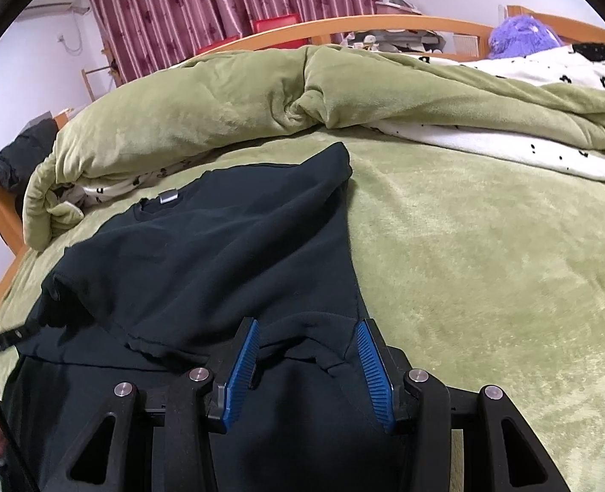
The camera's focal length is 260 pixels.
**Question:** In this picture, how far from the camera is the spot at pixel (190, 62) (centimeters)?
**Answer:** The camera is 49.5 cm from the spot at pixel (190, 62).

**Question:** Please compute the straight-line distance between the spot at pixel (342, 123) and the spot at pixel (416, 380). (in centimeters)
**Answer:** Just about 43.2 cm.

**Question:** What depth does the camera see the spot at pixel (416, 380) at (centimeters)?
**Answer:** Somewhere near 7.0 cm.

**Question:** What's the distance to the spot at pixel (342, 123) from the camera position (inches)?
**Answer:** Roughly 16.5 in.

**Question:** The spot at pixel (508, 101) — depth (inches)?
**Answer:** It's roughly 10.3 in from the lens.

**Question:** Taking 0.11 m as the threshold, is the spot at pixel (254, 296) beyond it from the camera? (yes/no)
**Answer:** Yes.

